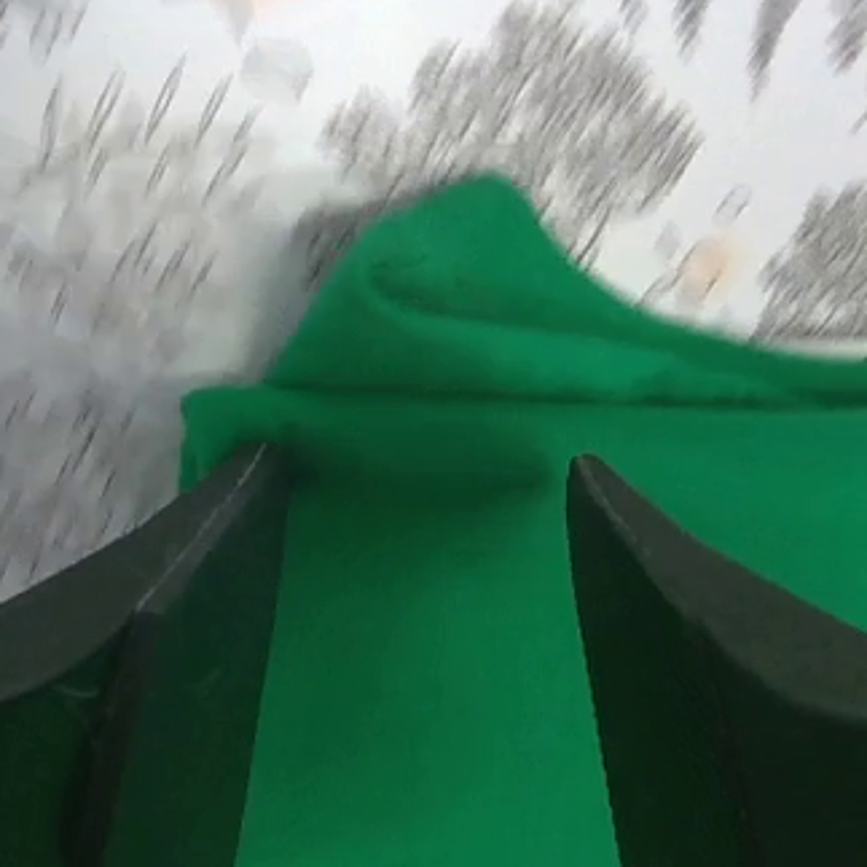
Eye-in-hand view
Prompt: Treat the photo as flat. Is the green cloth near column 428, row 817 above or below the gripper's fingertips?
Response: below

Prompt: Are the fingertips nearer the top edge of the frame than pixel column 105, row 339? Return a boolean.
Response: false

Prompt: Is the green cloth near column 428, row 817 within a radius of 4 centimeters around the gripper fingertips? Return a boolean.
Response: false

